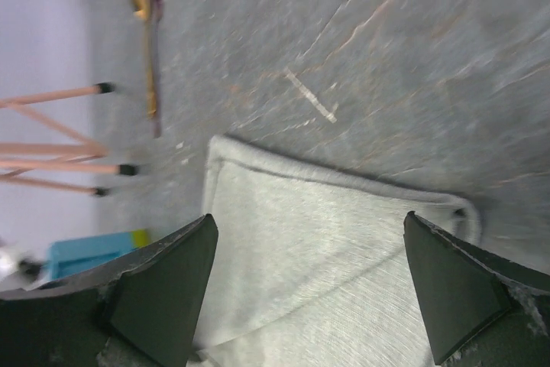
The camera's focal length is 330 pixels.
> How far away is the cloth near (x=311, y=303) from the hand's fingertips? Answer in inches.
4.9
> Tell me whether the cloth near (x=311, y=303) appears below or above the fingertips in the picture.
below
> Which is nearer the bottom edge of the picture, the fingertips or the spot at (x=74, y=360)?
the spot at (x=74, y=360)
